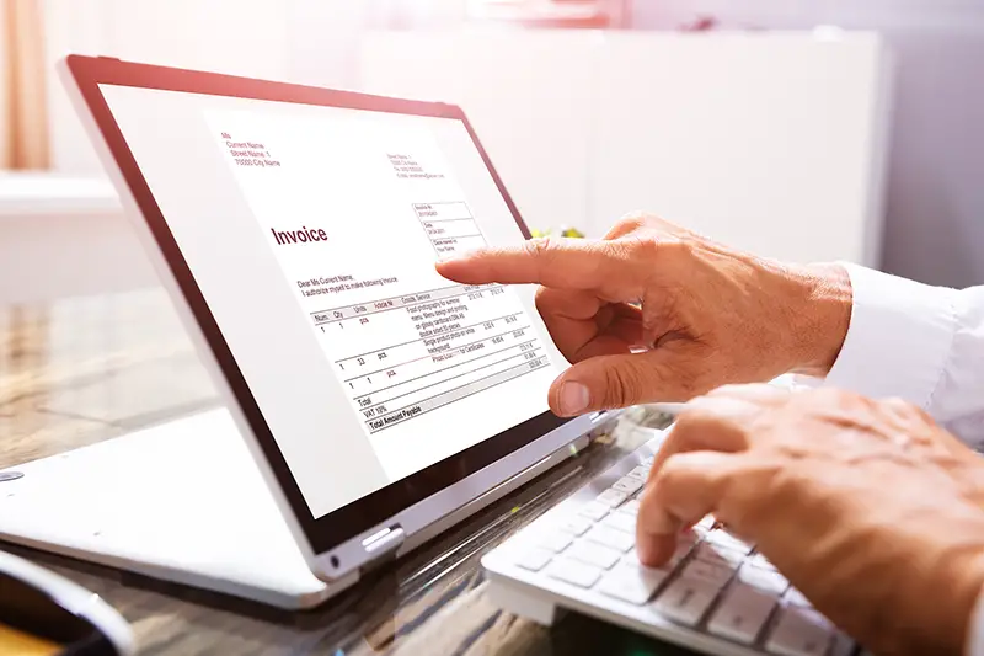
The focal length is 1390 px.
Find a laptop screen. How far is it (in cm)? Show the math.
Pixel: (343, 276)
Edges: (107, 84), (480, 442)
Size in the image = sqrt((480 - 107)**2 + (442 - 84)**2) = 517 px
Real size ~ 23.1 cm
Distance = focal length * real size / size in the image = 1390 * 23.1 / 517 = 62.1 cm
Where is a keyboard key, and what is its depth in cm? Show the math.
Pixel: (632, 584)
Edges: (598, 587), (664, 580)
Size in the image = sqrt((664 - 598)**2 + (587 - 580)**2) = 66 px
Real size ~ 2.5 cm
Distance = focal length * real size / size in the image = 1390 * 2.5 / 66 = 52.7 cm
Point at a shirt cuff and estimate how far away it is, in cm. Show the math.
Pixel: (894, 337)
Edges: (883, 396), (907, 280)
Size in the image = sqrt((907 - 883)**2 + (396 - 280)**2) = 118 px
Real size ~ 6.6 cm
Distance = focal length * real size / size in the image = 1390 * 6.6 / 118 = 77.7 cm
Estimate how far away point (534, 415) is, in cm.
69.7
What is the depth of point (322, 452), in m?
0.57
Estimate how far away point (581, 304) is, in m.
0.73
